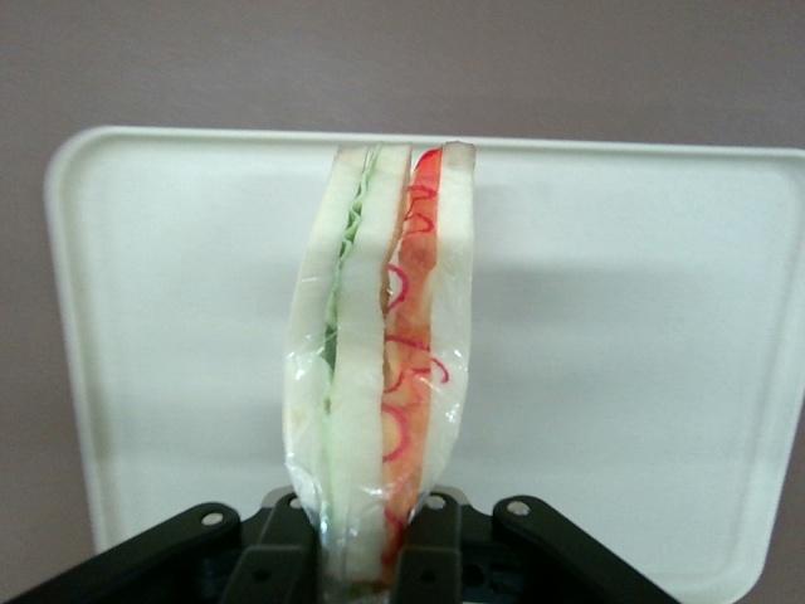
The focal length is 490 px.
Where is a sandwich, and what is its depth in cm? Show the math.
Pixel: (377, 365)
Endpoints: (283, 369), (468, 375)
Size in pixels = √((468 − 283)² + (375 − 369)²) = 185 px
True size ≈ 4.5 cm
Depth = focal length × true size ÷ size in pixels = 490 × 4.5 ÷ 185 = 11.9 cm
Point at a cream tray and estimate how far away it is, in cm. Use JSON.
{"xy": [629, 315], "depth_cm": 25.5}
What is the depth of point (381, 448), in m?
0.11
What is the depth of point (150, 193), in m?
0.23
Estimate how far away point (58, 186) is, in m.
0.23
